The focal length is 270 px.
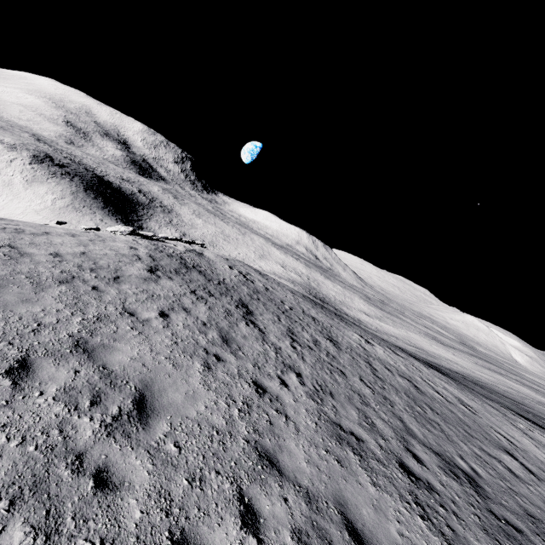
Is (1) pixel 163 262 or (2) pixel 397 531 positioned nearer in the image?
(2) pixel 397 531

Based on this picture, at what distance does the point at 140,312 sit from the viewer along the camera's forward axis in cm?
781

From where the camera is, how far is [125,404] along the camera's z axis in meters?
4.62

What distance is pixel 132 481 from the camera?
3537mm

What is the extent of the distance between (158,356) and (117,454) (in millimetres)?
2628

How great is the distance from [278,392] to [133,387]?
3670 millimetres

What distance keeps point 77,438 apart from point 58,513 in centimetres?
94

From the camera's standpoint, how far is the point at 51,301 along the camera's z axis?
6.36 m

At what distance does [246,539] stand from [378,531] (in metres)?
2.55

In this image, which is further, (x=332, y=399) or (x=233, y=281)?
(x=233, y=281)

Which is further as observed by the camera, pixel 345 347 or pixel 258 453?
pixel 345 347

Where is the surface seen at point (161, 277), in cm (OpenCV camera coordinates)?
(-470, 20, 1152)

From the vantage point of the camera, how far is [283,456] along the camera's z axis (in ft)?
17.0

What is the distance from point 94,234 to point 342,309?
65.2m

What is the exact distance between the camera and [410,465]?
274 inches

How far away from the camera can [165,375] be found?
19.0ft

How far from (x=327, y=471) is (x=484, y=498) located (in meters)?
5.18

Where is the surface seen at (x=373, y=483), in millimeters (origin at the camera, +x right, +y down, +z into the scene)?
(2100, 4387, 5672)

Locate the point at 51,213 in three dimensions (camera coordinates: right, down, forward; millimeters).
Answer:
(-45843, -12278, 56531)

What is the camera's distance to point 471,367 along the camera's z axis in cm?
5441

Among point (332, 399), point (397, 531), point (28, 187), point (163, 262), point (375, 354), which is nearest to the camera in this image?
point (397, 531)

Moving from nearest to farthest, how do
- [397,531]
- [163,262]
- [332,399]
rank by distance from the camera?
[397,531] < [332,399] < [163,262]

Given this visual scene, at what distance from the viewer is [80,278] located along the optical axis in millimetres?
8047
